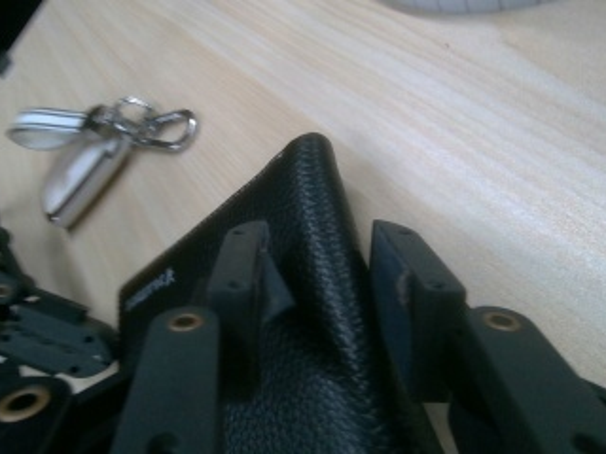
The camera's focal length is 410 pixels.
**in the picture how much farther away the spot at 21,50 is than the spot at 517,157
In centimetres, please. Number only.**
27.5

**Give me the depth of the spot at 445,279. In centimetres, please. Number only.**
7.5

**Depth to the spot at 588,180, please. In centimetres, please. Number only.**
10.7

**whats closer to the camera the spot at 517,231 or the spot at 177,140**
spot at 517,231

